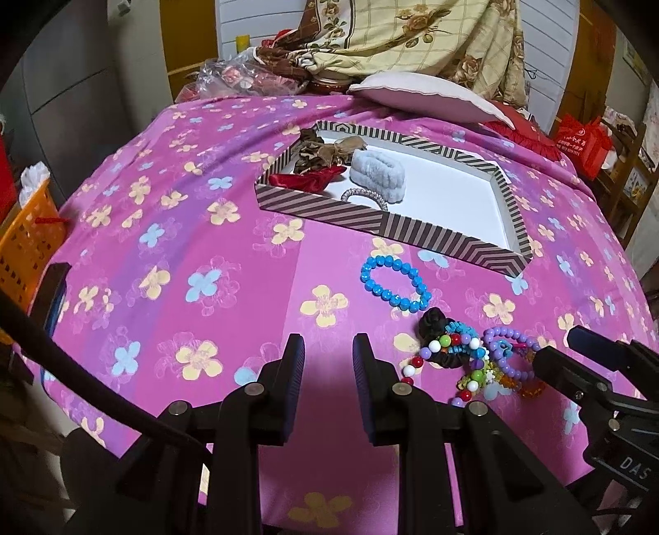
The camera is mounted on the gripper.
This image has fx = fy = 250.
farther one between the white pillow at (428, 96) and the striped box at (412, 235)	The white pillow.
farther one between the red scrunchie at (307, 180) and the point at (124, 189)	The point at (124, 189).
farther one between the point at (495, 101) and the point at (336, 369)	The point at (495, 101).
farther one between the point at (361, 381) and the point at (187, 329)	The point at (187, 329).
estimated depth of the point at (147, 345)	18.6 centimeters.
